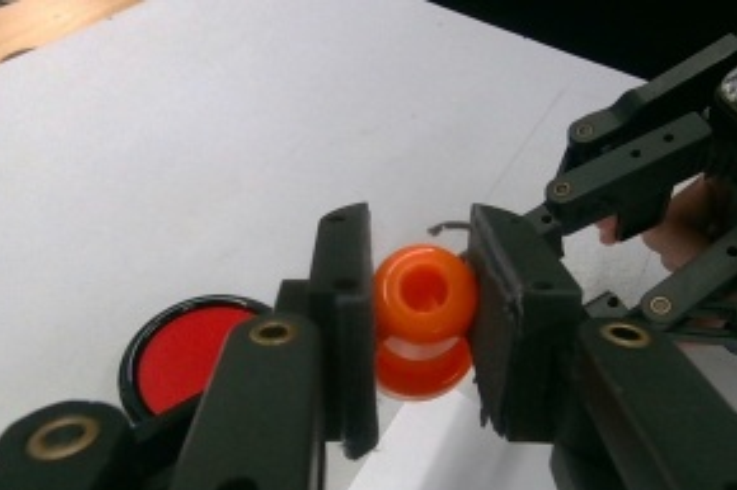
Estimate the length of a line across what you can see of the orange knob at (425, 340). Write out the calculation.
Real size ~ 2.9 cm
Endpoints: (425, 247), (425, 397)
Apparent size = 397 - 247 = 150 px
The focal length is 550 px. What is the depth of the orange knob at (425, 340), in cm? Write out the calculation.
Depth = focal length * real size / apparent size = 550 * 2.9 / 150 = 10.6 cm
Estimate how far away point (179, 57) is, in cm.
36.2
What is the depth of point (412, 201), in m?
0.301
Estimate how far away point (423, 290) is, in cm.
10.6
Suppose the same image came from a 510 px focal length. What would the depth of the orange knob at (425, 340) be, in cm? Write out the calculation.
Depth = focal length * real size / apparent size = 510 * 2.9 / 150 = 9.9 cm
